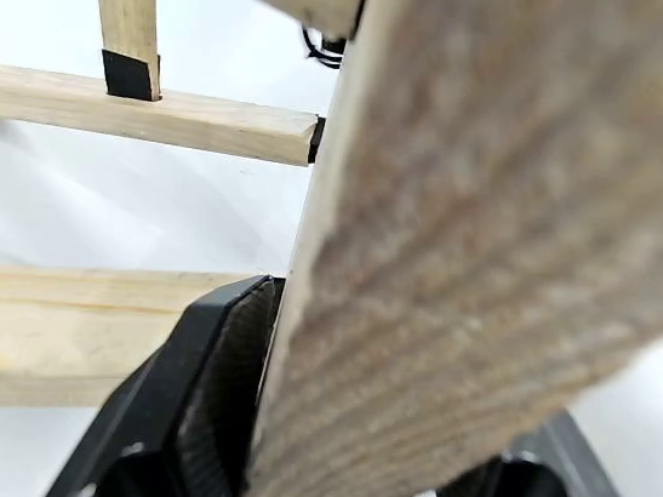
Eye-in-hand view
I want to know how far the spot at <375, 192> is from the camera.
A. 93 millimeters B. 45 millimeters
B.
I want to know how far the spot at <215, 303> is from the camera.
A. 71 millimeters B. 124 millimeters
A.
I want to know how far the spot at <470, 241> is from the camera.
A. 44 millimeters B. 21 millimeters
A.
